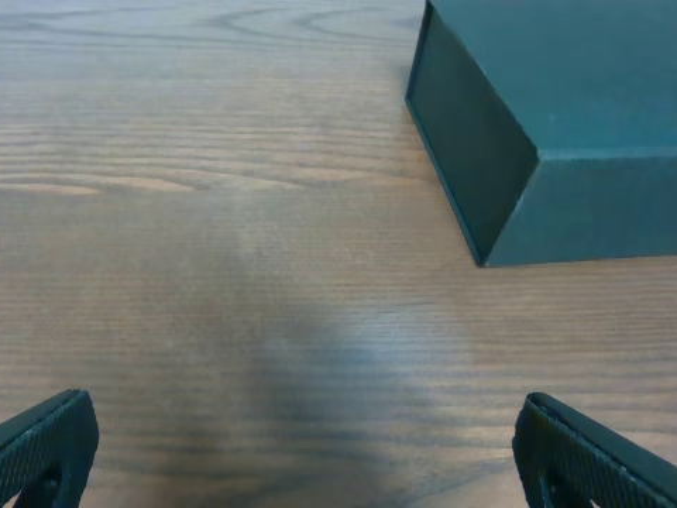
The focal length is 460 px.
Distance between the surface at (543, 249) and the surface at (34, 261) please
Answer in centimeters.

approximately 29.6cm

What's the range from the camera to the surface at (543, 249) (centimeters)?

approximately 27.4cm

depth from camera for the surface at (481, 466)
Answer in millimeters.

approximately 209mm

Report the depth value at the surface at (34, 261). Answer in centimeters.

approximately 25.1cm

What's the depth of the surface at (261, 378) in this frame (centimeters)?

approximately 22.3cm

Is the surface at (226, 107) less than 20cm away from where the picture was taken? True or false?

false

